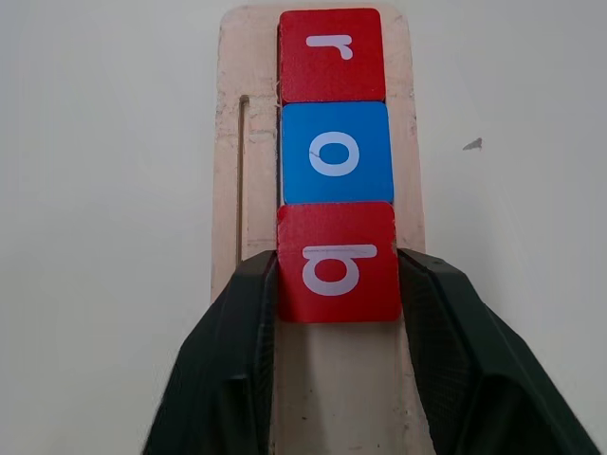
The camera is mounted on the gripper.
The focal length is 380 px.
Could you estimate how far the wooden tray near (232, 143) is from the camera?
I'd say 0.119 m.
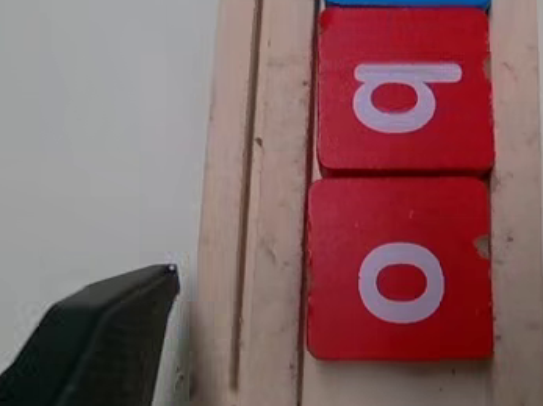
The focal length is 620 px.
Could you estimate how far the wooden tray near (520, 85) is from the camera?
I'd say 0.117 m.
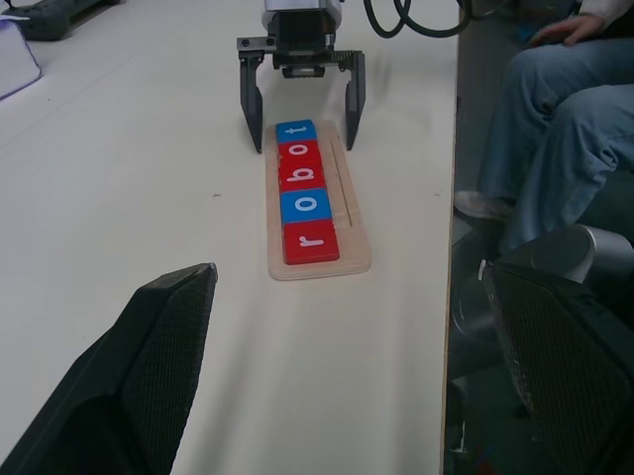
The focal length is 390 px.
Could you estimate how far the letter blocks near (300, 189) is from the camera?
I'd say 0.266 m.
